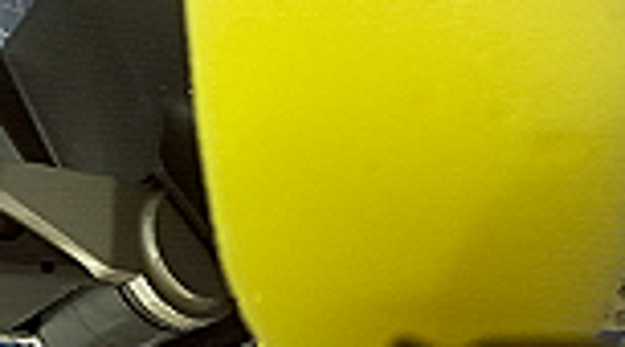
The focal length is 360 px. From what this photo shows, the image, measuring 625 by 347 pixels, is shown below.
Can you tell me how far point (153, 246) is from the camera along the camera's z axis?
0.803 feet

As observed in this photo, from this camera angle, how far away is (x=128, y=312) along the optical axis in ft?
0.827

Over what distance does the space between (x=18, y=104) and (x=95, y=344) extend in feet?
1.027

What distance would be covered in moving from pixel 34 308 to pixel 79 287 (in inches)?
1.69

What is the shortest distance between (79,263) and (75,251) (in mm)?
11

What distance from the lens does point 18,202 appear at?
0.211 meters

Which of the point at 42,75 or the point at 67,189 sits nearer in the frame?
the point at 67,189

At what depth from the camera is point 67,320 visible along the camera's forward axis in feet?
0.889

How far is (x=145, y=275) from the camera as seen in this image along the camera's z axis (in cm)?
24.3

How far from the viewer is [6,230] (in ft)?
0.701

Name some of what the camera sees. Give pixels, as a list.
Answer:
- sponge (410,157)

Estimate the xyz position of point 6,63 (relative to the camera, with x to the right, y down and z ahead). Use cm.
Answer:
(-37.7, -13.6, 41.5)

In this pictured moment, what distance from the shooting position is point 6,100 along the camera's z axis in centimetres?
40.0

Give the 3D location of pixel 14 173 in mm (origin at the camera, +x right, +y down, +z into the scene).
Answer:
(-190, 0, 215)

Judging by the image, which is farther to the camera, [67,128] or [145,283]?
[67,128]

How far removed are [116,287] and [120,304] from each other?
0.56 inches

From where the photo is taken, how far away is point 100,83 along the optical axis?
0.369m
